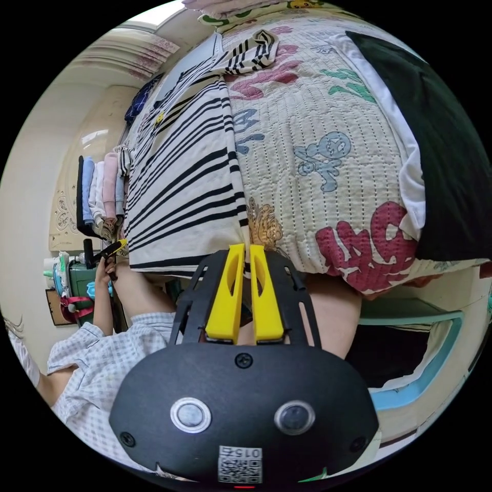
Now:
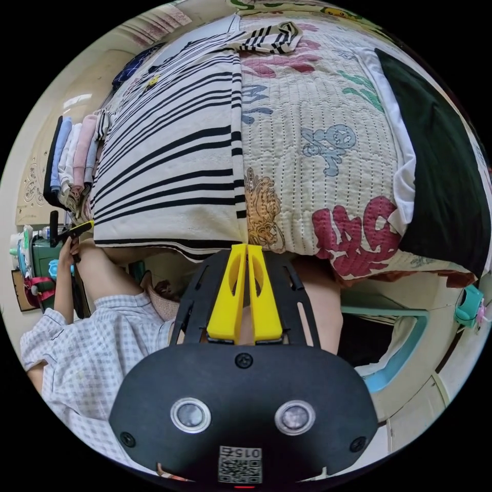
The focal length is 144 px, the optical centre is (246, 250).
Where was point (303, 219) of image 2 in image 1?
[307, 240]
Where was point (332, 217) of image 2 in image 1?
[336, 234]
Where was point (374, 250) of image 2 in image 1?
[389, 262]
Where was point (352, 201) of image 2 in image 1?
[355, 214]
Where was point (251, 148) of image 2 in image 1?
[249, 178]
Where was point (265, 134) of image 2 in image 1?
[260, 162]
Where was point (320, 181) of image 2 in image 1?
[318, 199]
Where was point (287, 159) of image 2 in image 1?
[283, 183]
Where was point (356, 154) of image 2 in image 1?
[353, 160]
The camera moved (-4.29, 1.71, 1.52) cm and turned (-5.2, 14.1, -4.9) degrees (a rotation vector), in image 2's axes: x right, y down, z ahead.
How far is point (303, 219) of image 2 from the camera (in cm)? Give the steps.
Match in image 1: (307, 240)
Lens distortion: small
Corrected for the turn = (307, 240) rotated by (5.2, -14.1, 4.9) degrees = (270, 231)
Shift in x = 270 − 303 = -33 px
Pixels from centre = 270 − 246 = 24 px
Depth = (focal length × move right − pixels from centre × move ahead) / shift = (144 × (-4.29) − 24 × 1.52) / (-33) = (-617.76 − 36.48) / (-33) = -654.24 / (-33) = 19.8 cm
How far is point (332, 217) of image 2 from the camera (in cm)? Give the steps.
Match in image 1: (336, 234)
Lens distortion: too large to triangulate
Estimated depth ≈ 17.8 cm
